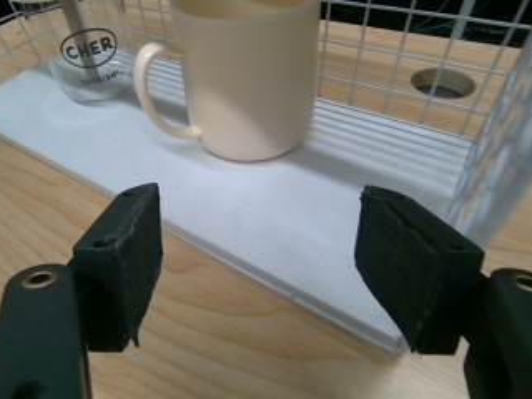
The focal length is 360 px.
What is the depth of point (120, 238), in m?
0.071
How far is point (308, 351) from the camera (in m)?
0.169
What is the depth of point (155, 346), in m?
0.177
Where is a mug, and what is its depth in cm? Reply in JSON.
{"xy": [245, 47], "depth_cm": 17.9}
